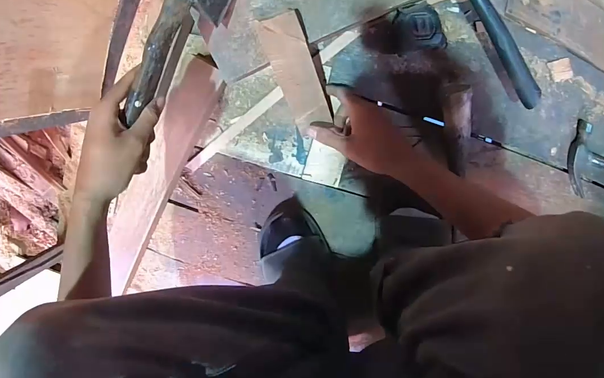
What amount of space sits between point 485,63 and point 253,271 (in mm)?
507

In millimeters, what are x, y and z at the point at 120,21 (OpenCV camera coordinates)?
(-267, -243, 425)

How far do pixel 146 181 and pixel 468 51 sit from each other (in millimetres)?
539

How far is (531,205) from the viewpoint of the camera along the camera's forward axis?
51.0 centimetres

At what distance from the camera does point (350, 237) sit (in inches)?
22.06

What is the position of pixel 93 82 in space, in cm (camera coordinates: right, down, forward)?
(-29.9, -14.6, 42.2)

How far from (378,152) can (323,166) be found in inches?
5.68

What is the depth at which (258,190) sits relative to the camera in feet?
1.84

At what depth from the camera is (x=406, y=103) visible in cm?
48.6

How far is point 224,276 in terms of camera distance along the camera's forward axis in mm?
610

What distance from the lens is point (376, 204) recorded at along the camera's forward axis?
53.6cm

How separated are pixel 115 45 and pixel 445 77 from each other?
49.6 cm

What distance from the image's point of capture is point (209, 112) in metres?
0.50

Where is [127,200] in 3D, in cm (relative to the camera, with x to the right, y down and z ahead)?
(-29.5, 2.5, 54.6)

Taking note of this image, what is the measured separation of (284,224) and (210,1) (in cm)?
33.2

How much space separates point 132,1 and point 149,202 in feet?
1.06

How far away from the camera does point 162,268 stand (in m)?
0.63

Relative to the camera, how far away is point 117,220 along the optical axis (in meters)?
0.56
